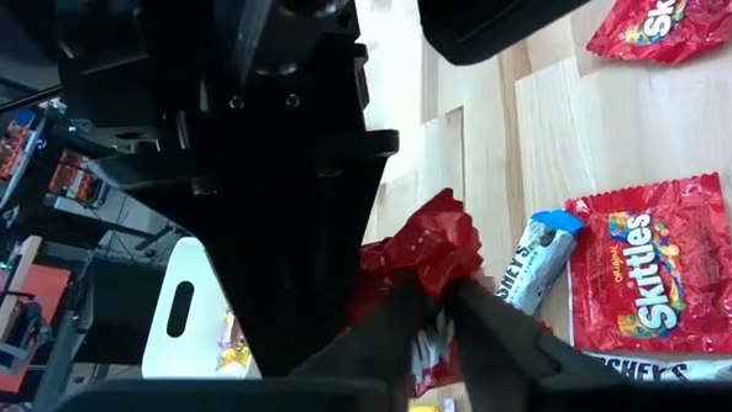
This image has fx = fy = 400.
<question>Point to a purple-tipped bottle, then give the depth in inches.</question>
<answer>I don't see a purple-tipped bottle.</answer>
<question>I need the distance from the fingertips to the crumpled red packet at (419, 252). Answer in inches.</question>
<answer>0.5 in.</answer>
